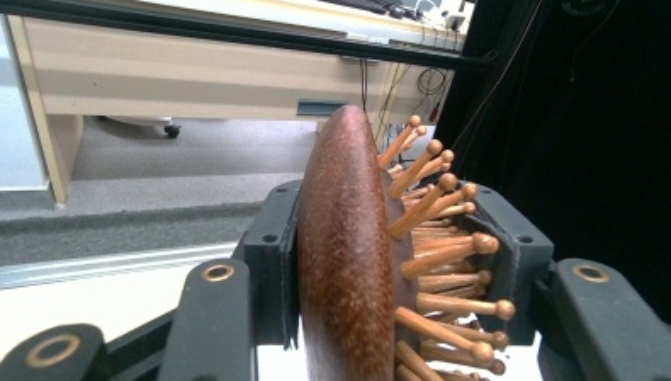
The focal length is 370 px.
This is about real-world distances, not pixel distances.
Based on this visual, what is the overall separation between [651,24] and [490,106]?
457 millimetres

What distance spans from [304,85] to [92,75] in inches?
26.17

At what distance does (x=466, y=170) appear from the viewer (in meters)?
1.386

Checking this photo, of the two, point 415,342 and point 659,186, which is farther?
point 659,186

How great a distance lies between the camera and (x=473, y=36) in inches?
45.64

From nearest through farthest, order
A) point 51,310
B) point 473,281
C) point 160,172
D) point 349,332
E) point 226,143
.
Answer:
1. point 349,332
2. point 473,281
3. point 51,310
4. point 160,172
5. point 226,143

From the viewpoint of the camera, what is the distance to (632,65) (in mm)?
1039

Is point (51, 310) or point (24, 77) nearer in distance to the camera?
point (51, 310)

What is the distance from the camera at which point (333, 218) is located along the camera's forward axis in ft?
0.255

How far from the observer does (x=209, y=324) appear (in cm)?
6.1

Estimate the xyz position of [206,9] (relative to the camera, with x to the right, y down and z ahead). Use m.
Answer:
(-0.369, -0.519, 1.056)

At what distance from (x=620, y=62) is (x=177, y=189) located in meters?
1.564

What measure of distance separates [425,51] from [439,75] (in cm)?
47.9

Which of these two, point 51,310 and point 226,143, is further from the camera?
point 226,143

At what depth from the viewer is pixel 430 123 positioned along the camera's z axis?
5.421 feet

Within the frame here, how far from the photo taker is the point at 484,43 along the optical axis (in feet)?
3.859

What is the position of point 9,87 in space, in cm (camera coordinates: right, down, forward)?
(-88.1, -27.8, 100.7)

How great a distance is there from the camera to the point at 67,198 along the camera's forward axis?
4.236 feet

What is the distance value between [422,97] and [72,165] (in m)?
1.424

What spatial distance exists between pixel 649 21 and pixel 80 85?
1632mm

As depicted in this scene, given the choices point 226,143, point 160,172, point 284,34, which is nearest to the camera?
point 284,34

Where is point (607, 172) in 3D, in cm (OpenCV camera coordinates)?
(85.6, -5.6, 113.4)

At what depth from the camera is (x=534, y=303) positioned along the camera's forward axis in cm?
8.2
